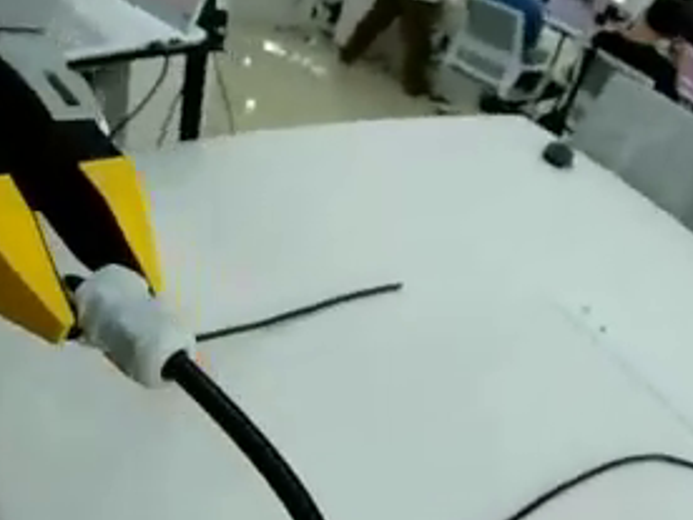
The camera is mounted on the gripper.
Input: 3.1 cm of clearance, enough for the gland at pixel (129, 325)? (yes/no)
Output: Yes.
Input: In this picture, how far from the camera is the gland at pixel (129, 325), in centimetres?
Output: Around 10.9 cm.
